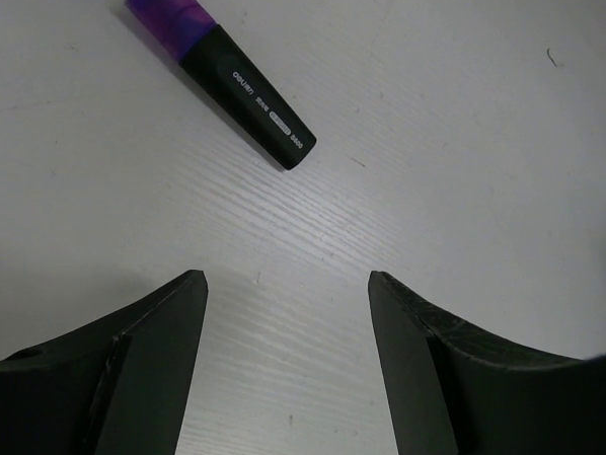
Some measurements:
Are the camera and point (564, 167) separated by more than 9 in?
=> Yep.
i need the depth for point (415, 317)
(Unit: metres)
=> 0.095 m.
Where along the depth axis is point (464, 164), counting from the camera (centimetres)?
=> 26.3 cm.
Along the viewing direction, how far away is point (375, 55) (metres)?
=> 0.235 m.
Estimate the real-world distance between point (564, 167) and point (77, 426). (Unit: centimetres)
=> 35.0 cm.
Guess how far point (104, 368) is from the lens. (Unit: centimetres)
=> 7.4 cm.
